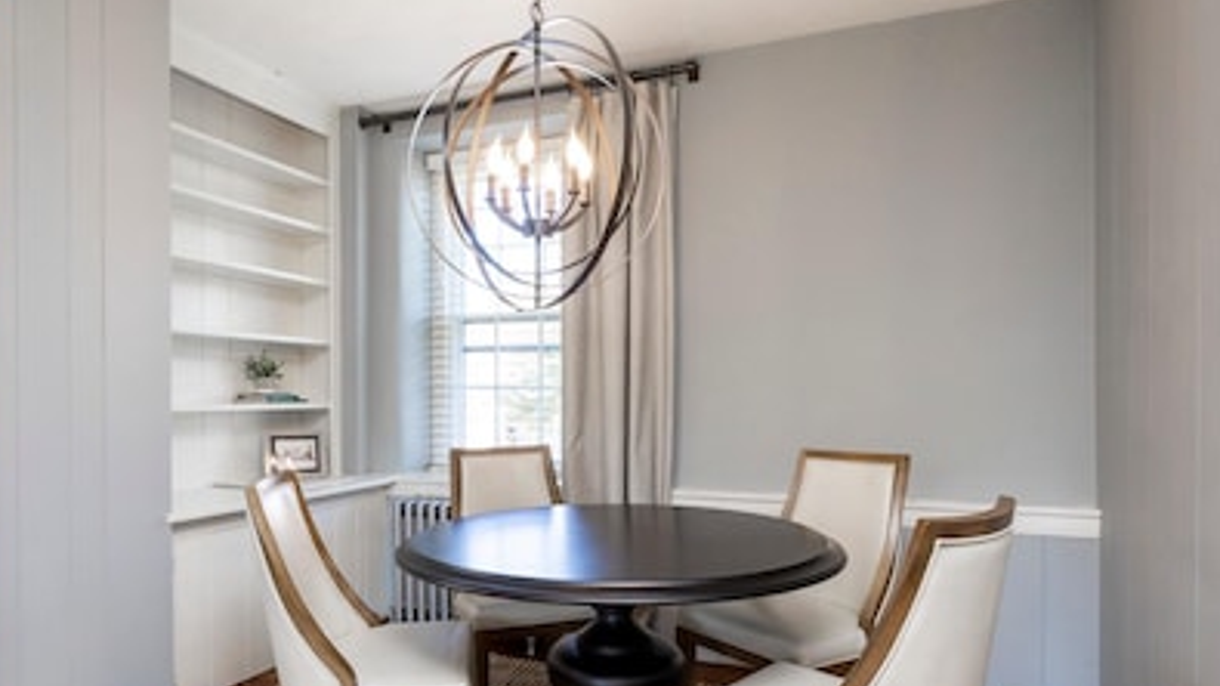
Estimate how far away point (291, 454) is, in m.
4.035
